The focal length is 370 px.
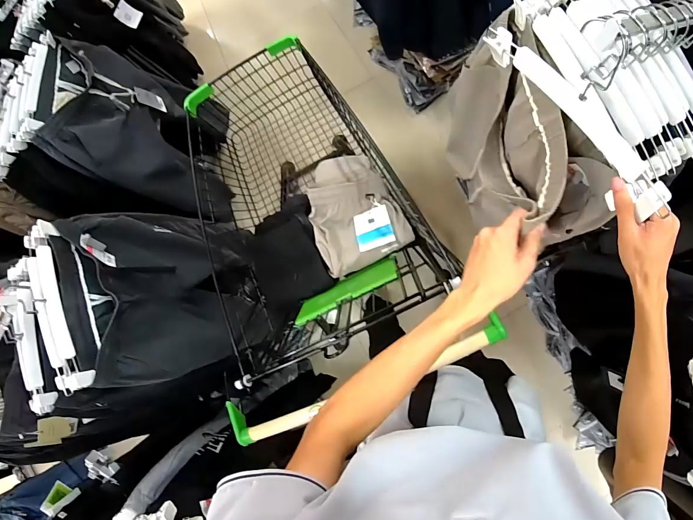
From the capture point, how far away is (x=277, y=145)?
1.142 m

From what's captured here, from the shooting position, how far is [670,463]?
14.79 inches

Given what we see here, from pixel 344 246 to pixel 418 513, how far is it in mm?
723

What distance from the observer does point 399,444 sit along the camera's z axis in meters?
0.346

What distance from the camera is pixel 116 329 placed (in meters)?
0.569

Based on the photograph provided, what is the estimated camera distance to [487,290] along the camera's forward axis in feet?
1.312

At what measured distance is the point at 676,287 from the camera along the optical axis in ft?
1.354

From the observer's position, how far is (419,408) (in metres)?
0.465

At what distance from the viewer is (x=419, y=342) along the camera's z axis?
413 millimetres

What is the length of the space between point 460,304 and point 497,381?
0.258 metres

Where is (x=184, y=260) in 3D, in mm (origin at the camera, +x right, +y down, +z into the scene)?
(-391, 0, 812)

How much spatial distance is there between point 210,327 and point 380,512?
693mm

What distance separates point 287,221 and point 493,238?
0.633 m

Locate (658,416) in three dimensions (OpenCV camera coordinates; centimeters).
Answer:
(36.3, 19.0, 28.2)

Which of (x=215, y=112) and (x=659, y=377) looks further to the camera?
(x=215, y=112)

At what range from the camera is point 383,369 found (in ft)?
1.339

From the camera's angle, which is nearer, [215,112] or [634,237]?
[634,237]

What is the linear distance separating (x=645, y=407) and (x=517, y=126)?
16.85 inches

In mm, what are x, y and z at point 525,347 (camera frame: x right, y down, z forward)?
(754, 376, 1383)

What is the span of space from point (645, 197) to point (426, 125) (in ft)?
4.398
